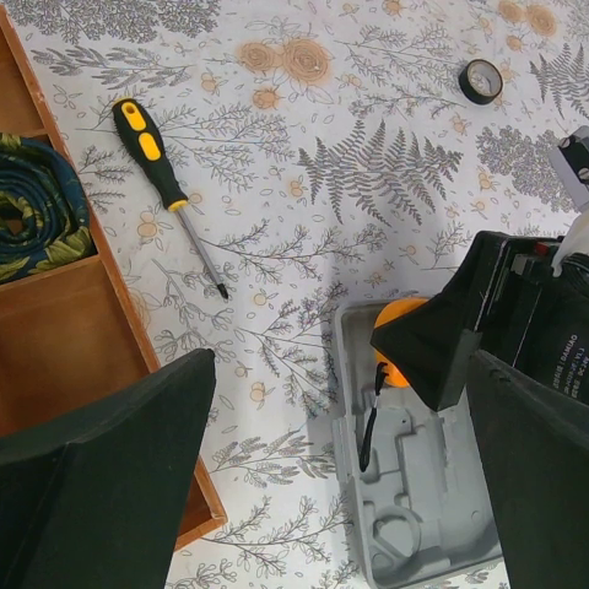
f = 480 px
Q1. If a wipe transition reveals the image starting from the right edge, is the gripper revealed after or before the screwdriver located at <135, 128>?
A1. before

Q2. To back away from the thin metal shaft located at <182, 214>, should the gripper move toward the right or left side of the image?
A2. right

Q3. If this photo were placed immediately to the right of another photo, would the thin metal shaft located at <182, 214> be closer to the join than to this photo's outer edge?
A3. yes

